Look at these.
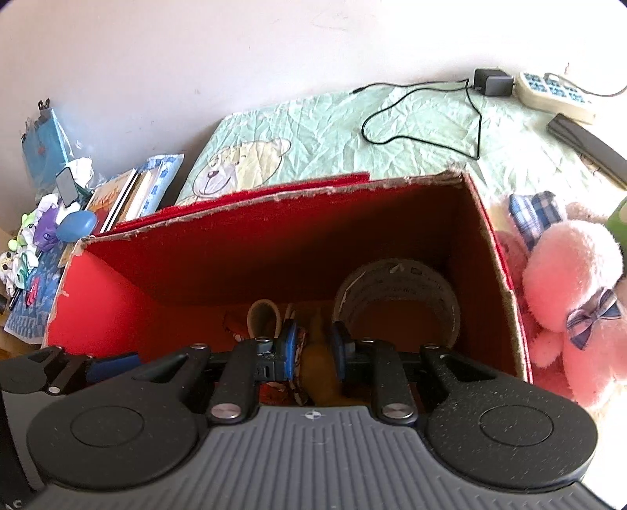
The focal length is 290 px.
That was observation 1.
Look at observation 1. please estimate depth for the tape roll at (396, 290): 214 mm
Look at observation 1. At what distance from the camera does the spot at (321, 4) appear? 343 mm
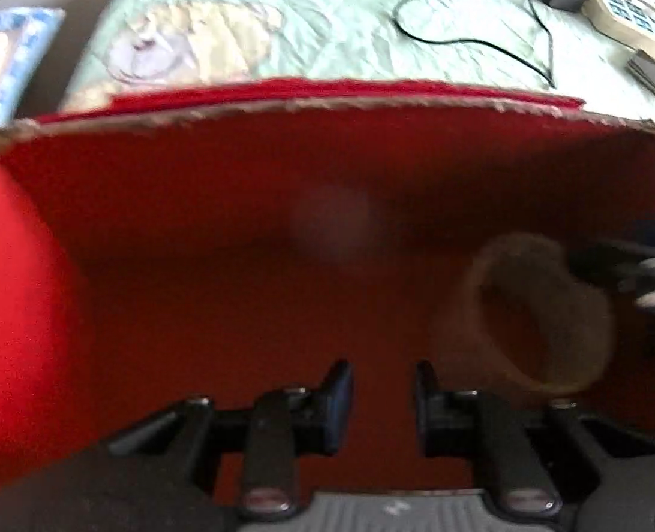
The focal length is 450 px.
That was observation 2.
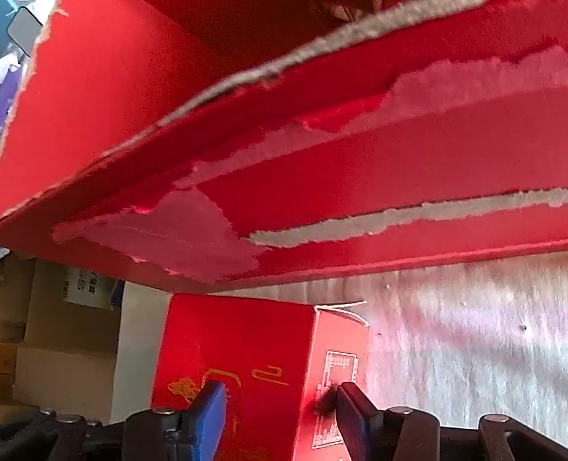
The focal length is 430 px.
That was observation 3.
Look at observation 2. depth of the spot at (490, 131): 160 mm
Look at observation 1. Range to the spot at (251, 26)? 378 mm
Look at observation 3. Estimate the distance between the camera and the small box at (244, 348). 145 mm
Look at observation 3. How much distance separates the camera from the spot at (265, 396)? 134 mm
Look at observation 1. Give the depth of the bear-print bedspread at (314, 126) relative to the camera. 423 mm
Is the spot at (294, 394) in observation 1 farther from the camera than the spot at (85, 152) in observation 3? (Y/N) N
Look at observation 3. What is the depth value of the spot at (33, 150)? 184 mm
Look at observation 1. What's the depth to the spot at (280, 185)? 155 mm
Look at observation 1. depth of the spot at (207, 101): 501 mm
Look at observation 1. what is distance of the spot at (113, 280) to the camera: 225 mm
